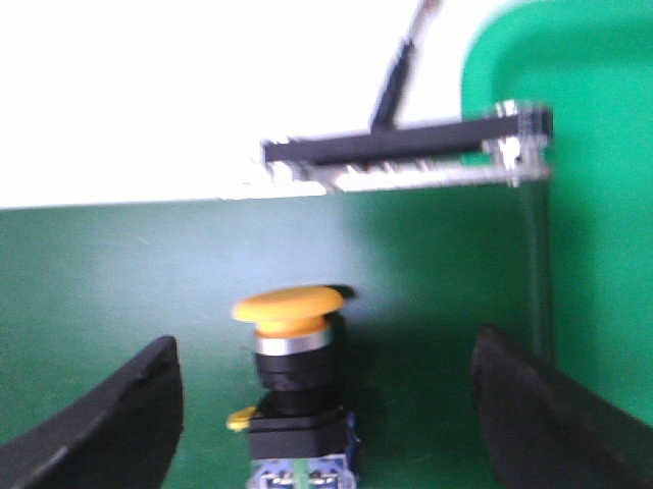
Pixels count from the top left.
1. Give me the in-plane correction for aiming the gripper at the button seen at 296,392.
A) left 12 millimetres; down 40 millimetres
B) left 12 millimetres; up 40 millimetres
A
2. Would you say the end effector should go up or down, in its camera view, to point directly at the green bin seen at 592,122?
A) up
B) down
A
3. Say whether the green bin seen at 592,122 is left of the gripper.
A) Yes
B) No
B
4. After a 240 millimetres push forward along its pointing axis, is the end effector still shy of the green bin seen at 592,122?
A) No
B) Yes
A
5. Q: lateral offset of the green belt seen at 122,275 from the end effector's fingertips.
A) left 83 millimetres
B) right 83 millimetres
A
6. Estimate how far from the lens the button seen at 296,392 is.
A) 170 millimetres
B) 528 millimetres
C) 300 millimetres
D) 96 millimetres
A
7. how much further forward from the gripper tips to the green belt seen at 122,275
A) 83 millimetres
B) 181 millimetres
A
